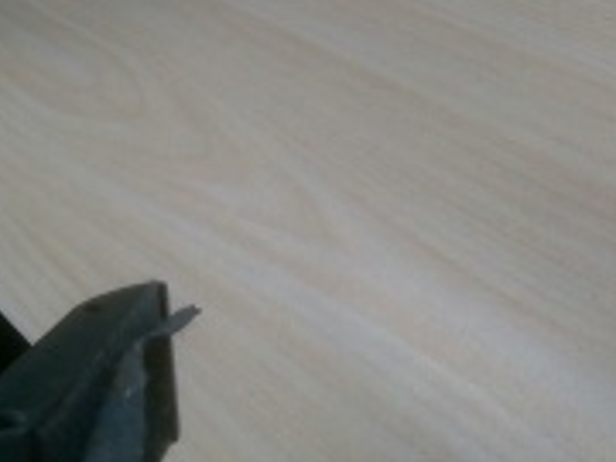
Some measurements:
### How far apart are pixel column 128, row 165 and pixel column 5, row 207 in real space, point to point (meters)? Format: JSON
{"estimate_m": 0.036}

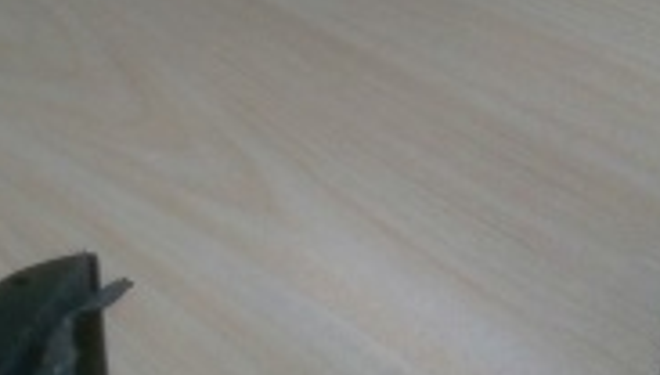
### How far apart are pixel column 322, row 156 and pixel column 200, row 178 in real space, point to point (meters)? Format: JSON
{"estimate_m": 0.028}

